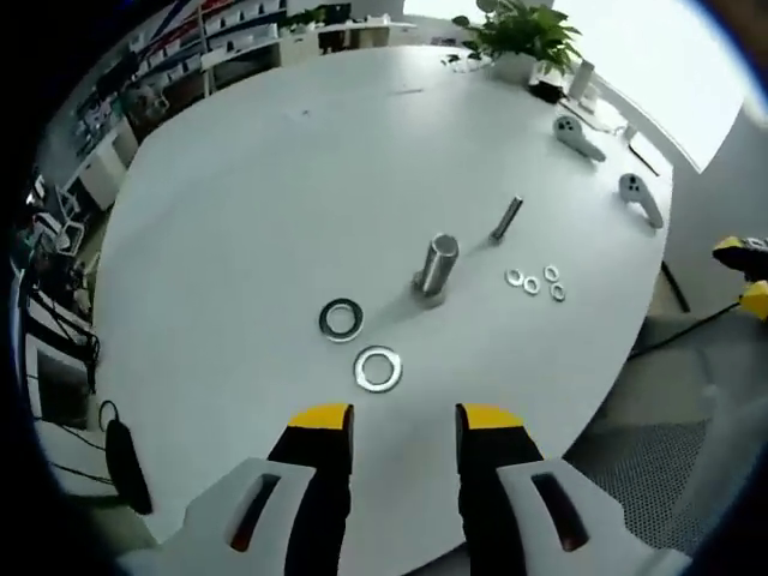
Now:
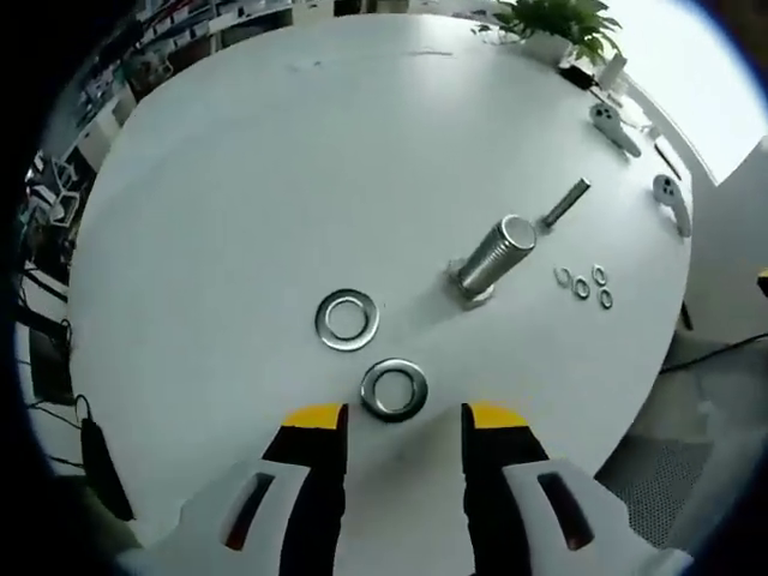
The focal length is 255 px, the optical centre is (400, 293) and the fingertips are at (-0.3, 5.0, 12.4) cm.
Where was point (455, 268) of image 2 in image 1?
[419, 277]
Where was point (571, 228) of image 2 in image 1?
[527, 235]
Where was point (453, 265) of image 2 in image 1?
[417, 276]
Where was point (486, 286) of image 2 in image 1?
[439, 288]
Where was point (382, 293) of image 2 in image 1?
[366, 299]
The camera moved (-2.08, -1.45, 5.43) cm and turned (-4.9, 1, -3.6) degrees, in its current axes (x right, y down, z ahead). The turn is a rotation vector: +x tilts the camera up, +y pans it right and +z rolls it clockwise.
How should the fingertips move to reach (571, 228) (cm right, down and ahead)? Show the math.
Match in image 1: (527, 235)
Lens distortion: too large to triangulate
Depth by eye ≈ 18.8 cm
Right of the camera ≈ 15.6 cm
Down from the camera ≈ -5.9 cm
Offset = (right, down, depth) - fingertips = (15.6, -5.9, 18.8) - (-0.3, 5.0, 12.4) = (15.9, -10.9, 6.4) cm
Between the fingers? no
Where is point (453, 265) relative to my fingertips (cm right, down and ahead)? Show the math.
Match in image 1: (417, 276)
Lens distortion: small
Corrected for the turn = (417, 276) rotated by (4.9, -1, 3.6) degrees = (414, 255)
Parallax in x = 414 - 453 = -39 px
Pixels from centre = 414 - 400 = 14 px
Depth = (focal length · move right - pixels from centre · move ahead) / parallax = (255 · (-2.08) - 14 · 5.43) / (-39) = (-530.4 - 76.02) / (-39) = -606.42 / (-39) = 15.5 cm
Right of the camera = (x - centre x) · depth / focal length = (453 - 400) · 15.5 / 255 = 3.2 cm
Down from the camera = (y - centre y) · depth / focal length = (265 - 293) · 15.5 / 255 = -1.7 cm
Offset = (right, down, depth) - fingertips = (3.2, -1.7, 15.5) - (-0.3, 5.0, 12.4) = (3.5, -6.7, 3.1) cm
Between the fingers? no
